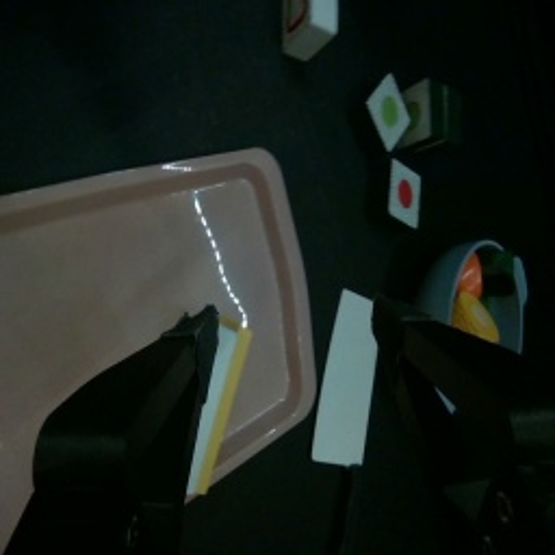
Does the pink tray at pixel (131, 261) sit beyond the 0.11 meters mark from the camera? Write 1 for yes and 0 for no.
1
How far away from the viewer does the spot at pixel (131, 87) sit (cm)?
19.3
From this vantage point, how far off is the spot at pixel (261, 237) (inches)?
9.5
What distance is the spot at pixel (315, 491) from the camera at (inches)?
10.5
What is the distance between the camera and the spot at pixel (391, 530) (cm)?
30.9
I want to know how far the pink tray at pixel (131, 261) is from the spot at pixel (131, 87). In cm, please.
7.4
